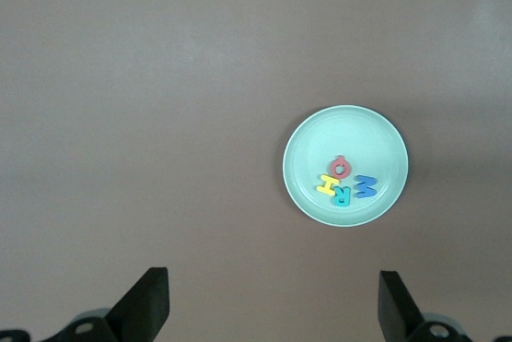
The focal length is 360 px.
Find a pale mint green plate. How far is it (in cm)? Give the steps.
Location: (354, 133)
Edges: (283, 165), (407, 165)
Span in pixels = 407 − 283 = 124 px
Actual span ≈ 19.9 cm
Distance from the camera = focal length × actual span / span in pixels = 360 × 19.9 / 124 = 57.8 cm
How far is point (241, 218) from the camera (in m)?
0.618
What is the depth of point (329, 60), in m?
0.564
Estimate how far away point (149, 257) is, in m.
0.634
